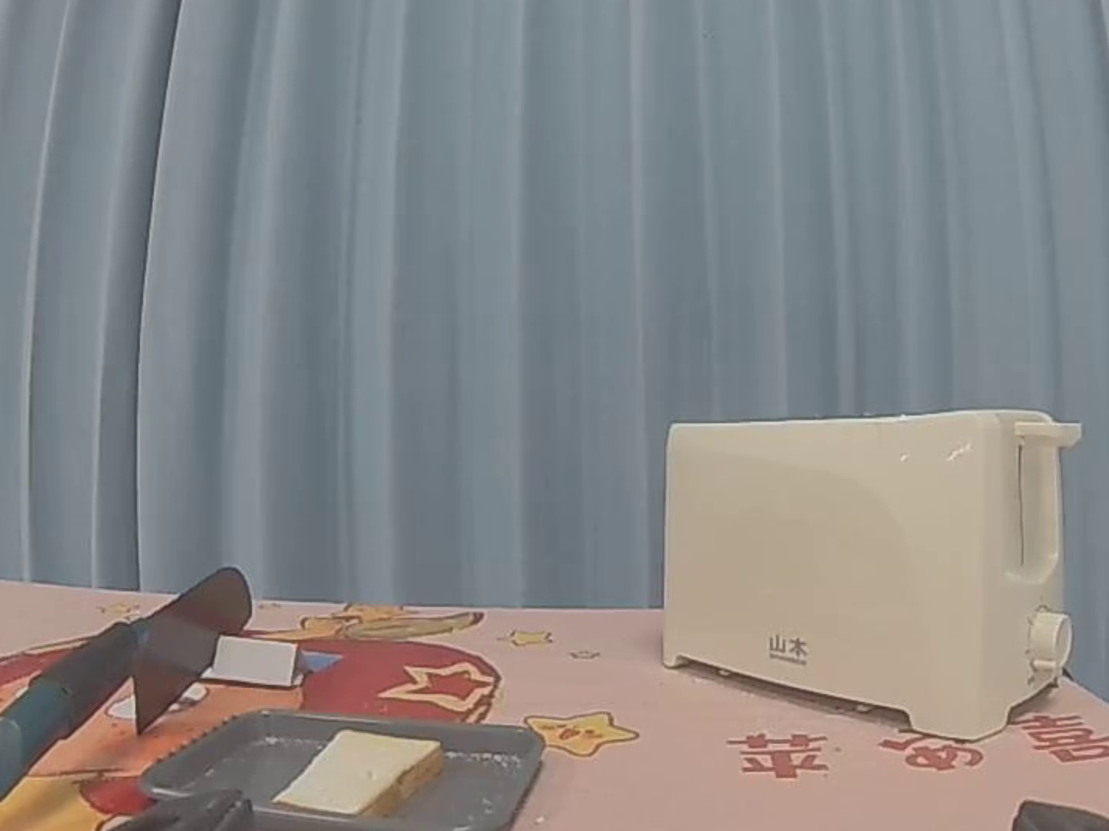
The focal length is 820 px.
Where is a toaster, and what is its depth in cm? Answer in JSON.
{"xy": [882, 559], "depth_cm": 39.7}
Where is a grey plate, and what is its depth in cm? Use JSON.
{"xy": [458, 816], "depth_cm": 29.3}
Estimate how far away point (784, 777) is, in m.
0.34
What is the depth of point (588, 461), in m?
1.20
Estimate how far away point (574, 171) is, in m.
1.21
